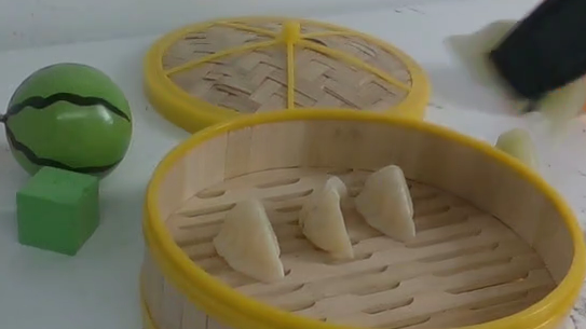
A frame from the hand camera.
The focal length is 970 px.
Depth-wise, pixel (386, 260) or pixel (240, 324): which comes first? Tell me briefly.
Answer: Should be pixel (240, 324).
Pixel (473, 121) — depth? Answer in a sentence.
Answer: The depth is 29.5 in.
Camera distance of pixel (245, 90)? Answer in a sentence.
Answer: It's roughly 27.5 in from the lens.
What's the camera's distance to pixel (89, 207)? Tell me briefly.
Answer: Depth: 21.7 in.
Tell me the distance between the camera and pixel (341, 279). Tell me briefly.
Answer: 19.6 in from the camera.
